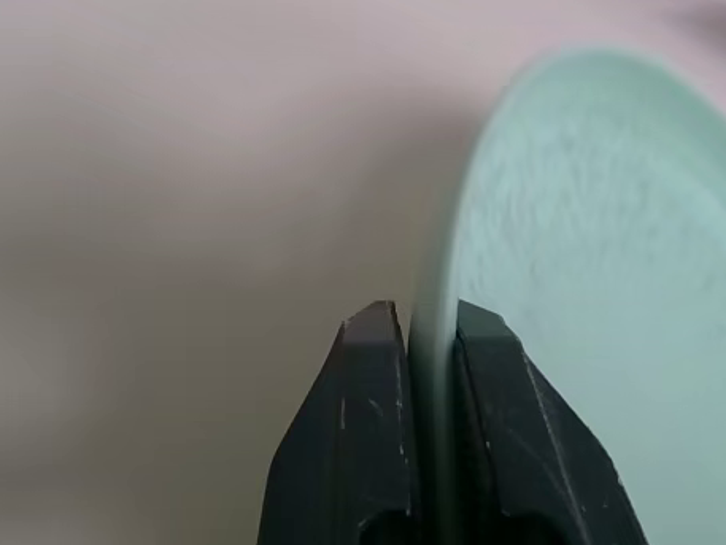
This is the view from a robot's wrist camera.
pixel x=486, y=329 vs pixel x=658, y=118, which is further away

pixel x=658, y=118

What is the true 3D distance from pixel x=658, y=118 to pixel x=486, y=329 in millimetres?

approximately 126 mm

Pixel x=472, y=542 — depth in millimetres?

approximately 66 mm

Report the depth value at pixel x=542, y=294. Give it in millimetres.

approximately 139 mm

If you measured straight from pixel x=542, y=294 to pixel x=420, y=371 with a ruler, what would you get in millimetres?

approximately 67 mm

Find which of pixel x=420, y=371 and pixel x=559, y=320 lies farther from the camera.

pixel x=559, y=320

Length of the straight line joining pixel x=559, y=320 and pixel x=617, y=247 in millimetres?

approximately 34 mm

